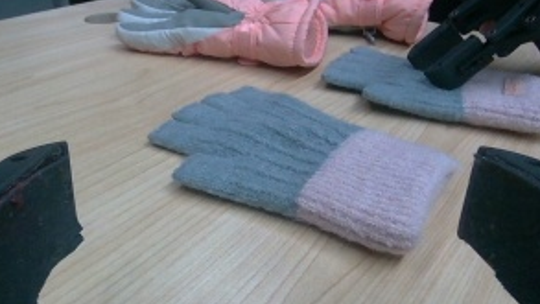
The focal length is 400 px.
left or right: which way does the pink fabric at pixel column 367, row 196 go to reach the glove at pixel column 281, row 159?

left

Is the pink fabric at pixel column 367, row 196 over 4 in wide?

no

